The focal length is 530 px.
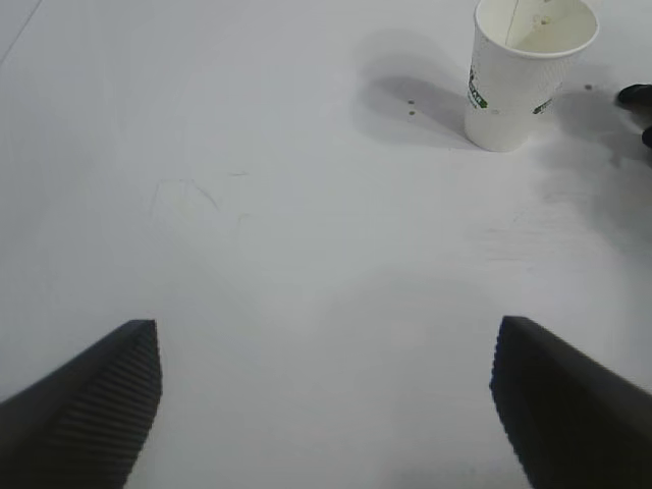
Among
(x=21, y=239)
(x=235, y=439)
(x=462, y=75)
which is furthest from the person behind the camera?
(x=462, y=75)

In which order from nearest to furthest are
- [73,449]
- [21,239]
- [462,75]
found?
[73,449] < [21,239] < [462,75]

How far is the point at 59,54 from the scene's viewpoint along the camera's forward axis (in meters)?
0.556

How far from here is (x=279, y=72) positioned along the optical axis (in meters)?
0.528

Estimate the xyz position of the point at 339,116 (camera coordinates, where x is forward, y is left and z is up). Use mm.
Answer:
(490, -7, 106)

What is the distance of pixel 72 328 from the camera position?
0.378 meters

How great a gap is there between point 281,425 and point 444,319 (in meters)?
0.132

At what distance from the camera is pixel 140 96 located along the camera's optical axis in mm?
516

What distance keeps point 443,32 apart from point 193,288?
37.1 centimetres

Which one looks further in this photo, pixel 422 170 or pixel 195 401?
pixel 422 170

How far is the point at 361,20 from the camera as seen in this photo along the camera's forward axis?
1.872ft

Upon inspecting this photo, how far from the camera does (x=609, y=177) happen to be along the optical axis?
0.431 metres

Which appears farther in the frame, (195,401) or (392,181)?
(392,181)

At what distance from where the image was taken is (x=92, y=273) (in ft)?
1.326

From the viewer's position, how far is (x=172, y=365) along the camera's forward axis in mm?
360

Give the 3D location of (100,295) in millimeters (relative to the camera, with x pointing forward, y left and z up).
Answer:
(393, 172, -49)

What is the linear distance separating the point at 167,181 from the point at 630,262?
0.372 m

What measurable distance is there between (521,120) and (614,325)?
169 mm

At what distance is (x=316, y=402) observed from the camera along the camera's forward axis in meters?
0.341

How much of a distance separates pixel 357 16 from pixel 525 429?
1.776 ft

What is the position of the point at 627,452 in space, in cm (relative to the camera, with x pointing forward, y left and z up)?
(7.6, -4.2, -3.2)

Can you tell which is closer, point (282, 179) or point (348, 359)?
point (348, 359)

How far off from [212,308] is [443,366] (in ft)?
0.551
